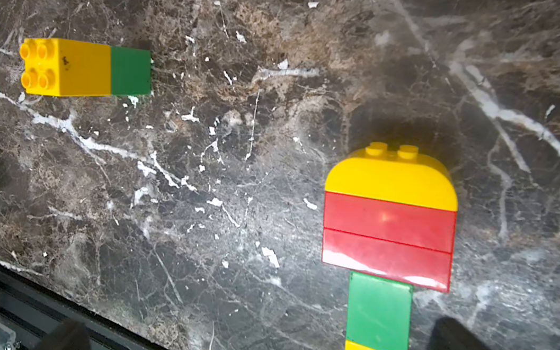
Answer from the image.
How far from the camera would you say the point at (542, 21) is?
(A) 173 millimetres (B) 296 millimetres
(A) 173 millimetres
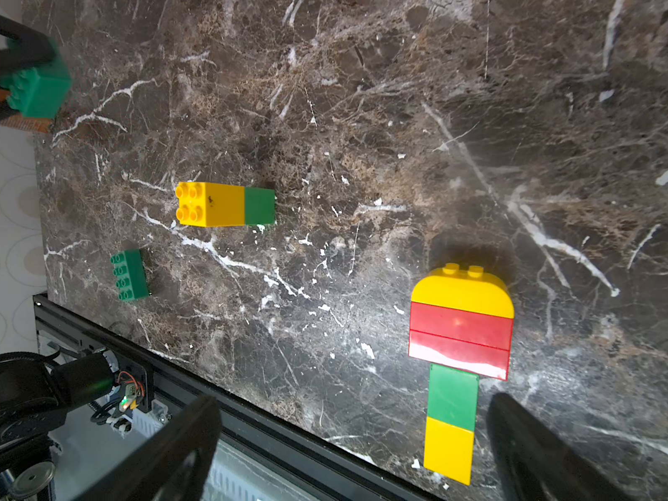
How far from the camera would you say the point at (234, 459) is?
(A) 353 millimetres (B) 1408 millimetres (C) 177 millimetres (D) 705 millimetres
(A) 353 millimetres
